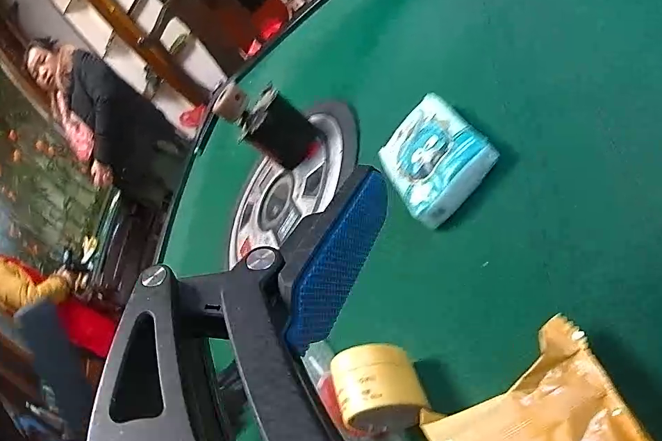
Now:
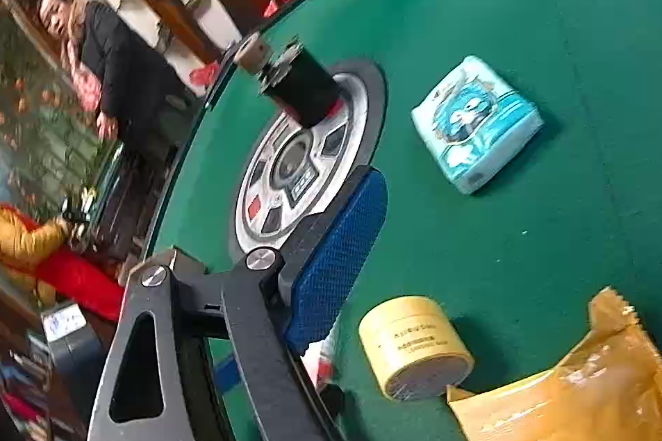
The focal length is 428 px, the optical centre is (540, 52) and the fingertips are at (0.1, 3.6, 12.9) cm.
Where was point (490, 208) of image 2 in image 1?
[451, 242]
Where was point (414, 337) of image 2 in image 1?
[374, 385]
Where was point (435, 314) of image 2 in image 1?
[394, 361]
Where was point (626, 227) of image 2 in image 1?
[576, 256]
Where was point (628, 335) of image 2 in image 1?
[578, 359]
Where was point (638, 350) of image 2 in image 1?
[588, 374]
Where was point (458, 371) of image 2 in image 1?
[416, 413]
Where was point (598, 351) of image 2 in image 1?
[549, 375]
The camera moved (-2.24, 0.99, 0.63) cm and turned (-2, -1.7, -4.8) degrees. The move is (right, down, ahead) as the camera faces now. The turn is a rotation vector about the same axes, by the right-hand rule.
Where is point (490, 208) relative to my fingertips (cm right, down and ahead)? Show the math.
In image 1: (451, 242)
Lens distortion: too large to triangulate
Estimated depth ≈ 20.7 cm
Right of the camera ≈ -2.5 cm
Down from the camera ≈ 8.0 cm
From the fingertips = (right, down, depth) − fingertips = (-2.5, 8.0, 20.7) − (0.1, 3.6, 12.9) = (-2.6, 4.4, 7.8) cm
Between the fingers? no
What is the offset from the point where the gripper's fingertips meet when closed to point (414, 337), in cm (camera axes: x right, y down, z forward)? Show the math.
In image 1: (374, 385)
Lens distortion: too large to triangulate
Estimated depth ≈ 14.0 cm
Right of the camera ≈ -5.1 cm
Down from the camera ≈ 11.6 cm
From the fingertips = (right, down, depth) − fingertips = (-5.1, 11.6, 14.0) − (0.1, 3.6, 12.9) = (-5.2, 8.0, 1.1) cm
Between the fingers? no
